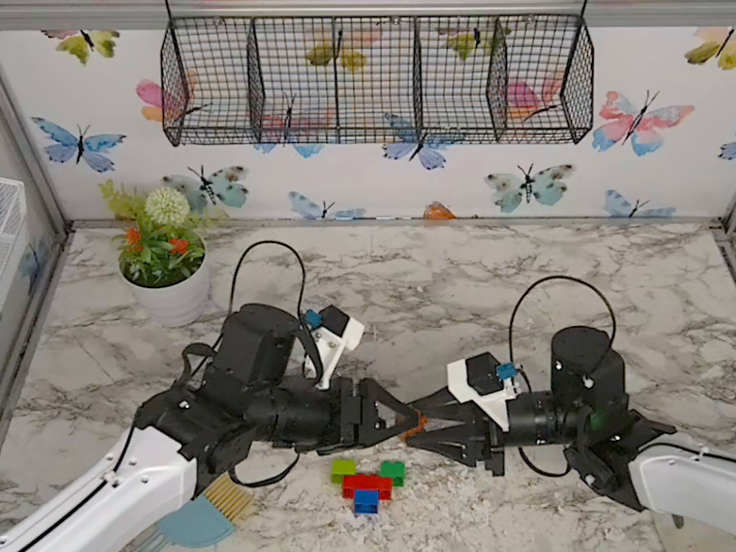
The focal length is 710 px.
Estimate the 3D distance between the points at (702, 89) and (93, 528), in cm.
101.0
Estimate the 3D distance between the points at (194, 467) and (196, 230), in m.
0.567
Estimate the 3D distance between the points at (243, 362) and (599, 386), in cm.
32.8
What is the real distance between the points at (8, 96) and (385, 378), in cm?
70.0
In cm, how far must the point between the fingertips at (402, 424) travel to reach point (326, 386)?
10.3
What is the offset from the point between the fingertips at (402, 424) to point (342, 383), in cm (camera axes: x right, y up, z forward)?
-6.2, 5.3, -7.6
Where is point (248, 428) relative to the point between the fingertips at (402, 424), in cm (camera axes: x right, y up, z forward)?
-14.1, 2.3, -14.0
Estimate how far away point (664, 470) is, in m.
0.610
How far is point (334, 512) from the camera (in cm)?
90.7
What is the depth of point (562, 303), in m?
1.134
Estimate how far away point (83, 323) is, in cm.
110.0
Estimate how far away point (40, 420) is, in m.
0.994
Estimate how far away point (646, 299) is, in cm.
113.4
